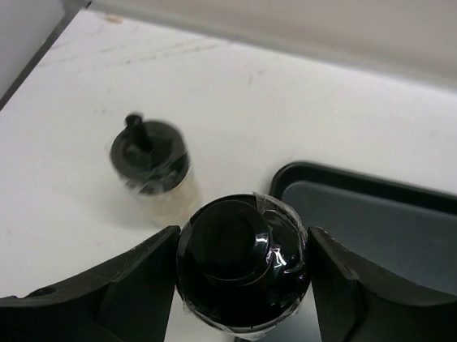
width of the short dark bottle @ (x=244, y=277) (mm) = 50
nearer to lens (the black tray @ (x=453, y=245) / the short dark bottle @ (x=244, y=277)) = short dark bottle
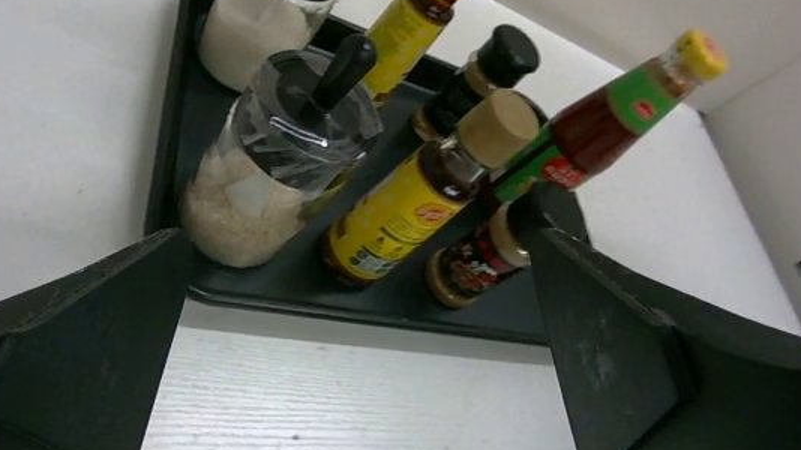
width of the slim yellow-labelled bottle @ (x=426, y=191) (mm) = 36
nearer to lens (the slim yellow-labelled bottle @ (x=426, y=191) / the black tray @ (x=293, y=282)) = slim yellow-labelled bottle
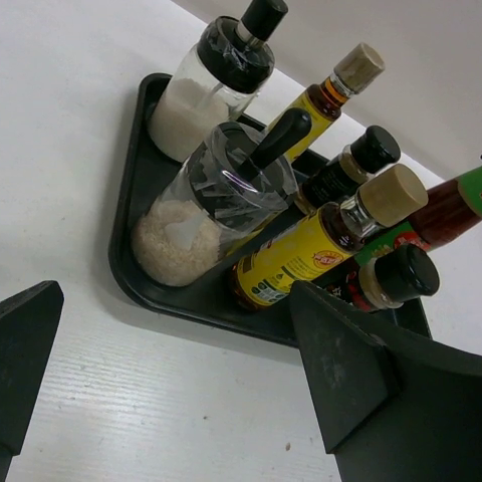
nearer to lens (the black tray @ (x=206, y=301) / the slim yellow-labelled bottle @ (x=330, y=235)) = slim yellow-labelled bottle
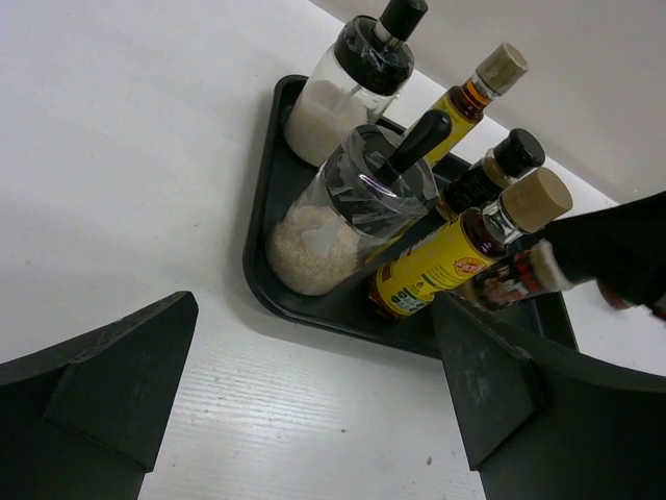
nearer to lens (the slim yellow-labelled bottle @ (x=472, y=242) / the black tray @ (x=343, y=311)) = slim yellow-labelled bottle
